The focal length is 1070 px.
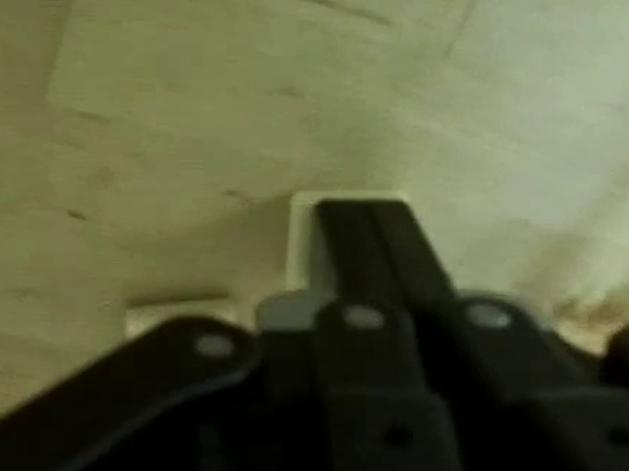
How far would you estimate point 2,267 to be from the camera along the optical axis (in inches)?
6.69

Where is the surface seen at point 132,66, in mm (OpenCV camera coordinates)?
(-26, -25, 152)

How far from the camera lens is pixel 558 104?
16.9cm

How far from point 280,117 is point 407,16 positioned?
0.078 ft

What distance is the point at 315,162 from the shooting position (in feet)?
0.550

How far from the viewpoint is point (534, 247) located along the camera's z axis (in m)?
0.185

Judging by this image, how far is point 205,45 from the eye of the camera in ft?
0.499

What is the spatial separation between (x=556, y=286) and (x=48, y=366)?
0.289 feet

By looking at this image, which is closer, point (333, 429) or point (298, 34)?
point (333, 429)

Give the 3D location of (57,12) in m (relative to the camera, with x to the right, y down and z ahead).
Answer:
(-0.036, -0.031, 0.145)

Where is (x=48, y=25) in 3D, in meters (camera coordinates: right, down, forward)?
(-0.037, -0.030, 0.146)

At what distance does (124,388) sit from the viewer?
0.365 feet

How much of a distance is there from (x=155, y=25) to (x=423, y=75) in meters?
0.041

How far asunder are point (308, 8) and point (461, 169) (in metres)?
0.039

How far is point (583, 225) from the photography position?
184mm

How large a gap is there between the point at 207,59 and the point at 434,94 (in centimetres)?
3.5

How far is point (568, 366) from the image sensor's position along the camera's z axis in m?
0.124

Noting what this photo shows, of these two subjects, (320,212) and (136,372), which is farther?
(320,212)

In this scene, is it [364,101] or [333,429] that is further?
[364,101]

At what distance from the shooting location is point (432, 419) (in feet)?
0.339

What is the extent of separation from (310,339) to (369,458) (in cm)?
3.8
